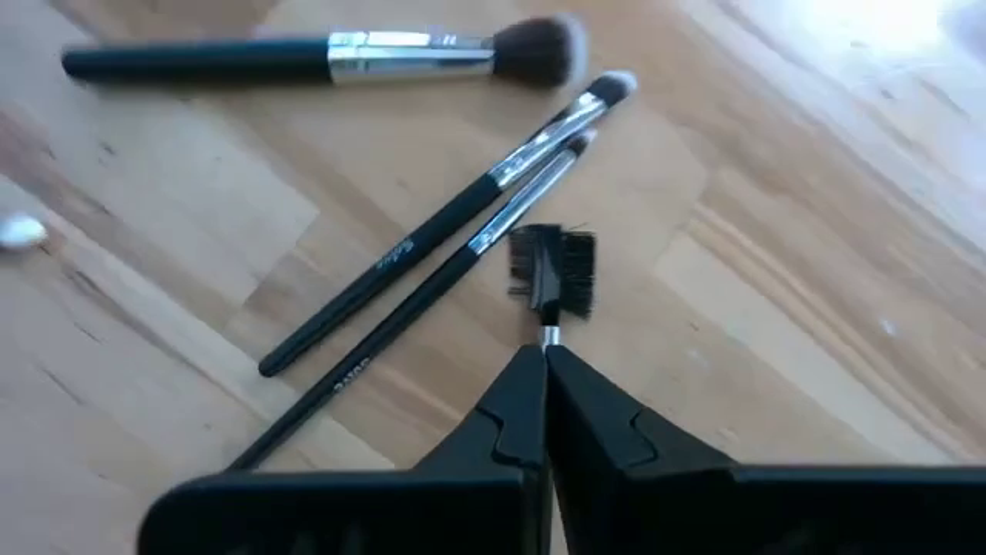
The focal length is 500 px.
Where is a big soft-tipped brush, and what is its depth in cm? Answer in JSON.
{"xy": [532, 54], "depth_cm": 14.2}
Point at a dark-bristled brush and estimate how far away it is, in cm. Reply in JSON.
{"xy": [552, 253], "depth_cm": 14.6}
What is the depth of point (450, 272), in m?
0.142
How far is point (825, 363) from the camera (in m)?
0.154
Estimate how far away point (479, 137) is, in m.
0.150
